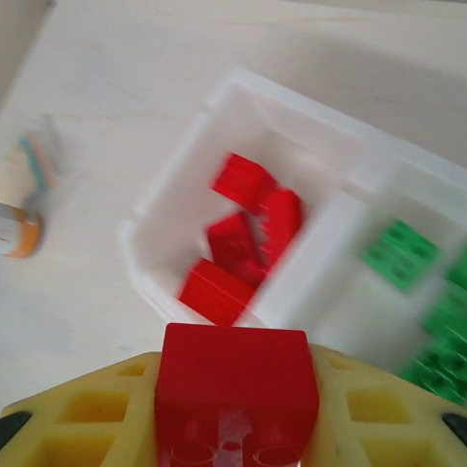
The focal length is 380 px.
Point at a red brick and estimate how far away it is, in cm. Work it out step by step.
Pixel: (236, 389)
Edge pixels: (155, 395), (318, 395)
Size in pixels = 318 - 155 = 163 px
Actual size ~ 3.0 cm
Depth = focal length * actual size / size in pixels = 380 * 3.0 / 163 = 7.0 cm
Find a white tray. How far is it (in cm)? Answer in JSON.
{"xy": [304, 277], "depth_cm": 20.4}
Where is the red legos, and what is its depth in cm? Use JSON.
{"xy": [244, 229], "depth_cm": 28.6}
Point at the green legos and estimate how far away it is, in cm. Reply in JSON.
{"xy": [454, 301], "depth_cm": 21.5}
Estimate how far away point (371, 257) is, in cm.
22.6
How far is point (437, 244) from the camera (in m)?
0.246
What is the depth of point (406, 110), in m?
0.275
